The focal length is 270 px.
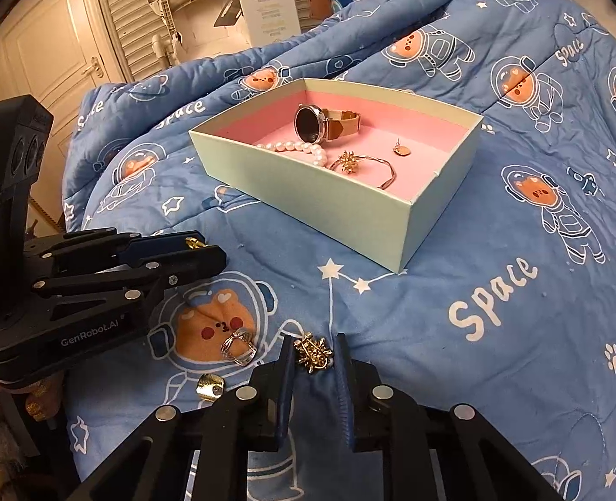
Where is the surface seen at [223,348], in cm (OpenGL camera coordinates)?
(-4.2, -4.8, -12.2)

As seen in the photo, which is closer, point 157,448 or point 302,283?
point 157,448

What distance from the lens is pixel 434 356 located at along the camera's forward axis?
0.104m

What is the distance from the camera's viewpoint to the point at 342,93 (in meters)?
0.243

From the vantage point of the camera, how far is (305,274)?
0.144 meters

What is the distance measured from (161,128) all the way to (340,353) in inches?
13.34

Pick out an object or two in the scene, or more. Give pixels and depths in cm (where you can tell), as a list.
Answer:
- quilt (491, 285): 12.1 cm
- pale green box (316, 193): 14.0 cm
- spiky gold ornament (314, 356): 11.3 cm
- pearl string (295, 146)
- small earring (401, 151): 21.2 cm
- silver ring (240, 348)

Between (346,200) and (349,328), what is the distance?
0.061 m

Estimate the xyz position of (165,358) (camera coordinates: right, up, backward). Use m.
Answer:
(-0.077, -0.056, -0.120)

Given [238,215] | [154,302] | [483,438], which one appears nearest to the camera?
[483,438]

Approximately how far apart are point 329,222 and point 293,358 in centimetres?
7.9

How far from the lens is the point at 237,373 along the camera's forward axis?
0.371 ft

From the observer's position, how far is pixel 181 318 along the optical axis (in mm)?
135

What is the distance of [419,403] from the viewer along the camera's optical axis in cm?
9.2

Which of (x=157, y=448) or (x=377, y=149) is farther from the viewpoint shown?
(x=377, y=149)

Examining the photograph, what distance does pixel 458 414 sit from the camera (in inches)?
2.26

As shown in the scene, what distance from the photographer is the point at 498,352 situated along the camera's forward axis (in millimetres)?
97

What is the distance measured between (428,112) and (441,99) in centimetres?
11.0
